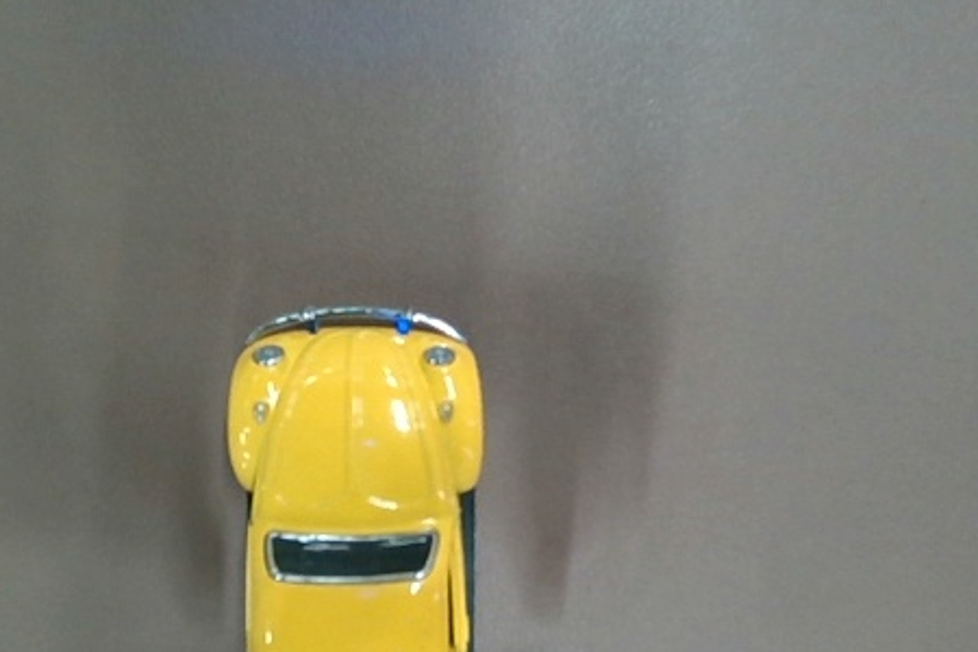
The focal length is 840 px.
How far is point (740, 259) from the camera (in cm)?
16.6
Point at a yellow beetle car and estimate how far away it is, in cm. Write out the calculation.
Pixel: (353, 433)
Edges: (246, 581), (472, 581)
Apparent size = 472 - 246 = 226 px
Physical size ≈ 3.9 cm
Depth = focal length × physical size / apparent size = 840 × 3.9 / 226 = 14.5 cm
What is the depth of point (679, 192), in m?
0.16
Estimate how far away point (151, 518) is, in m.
0.17
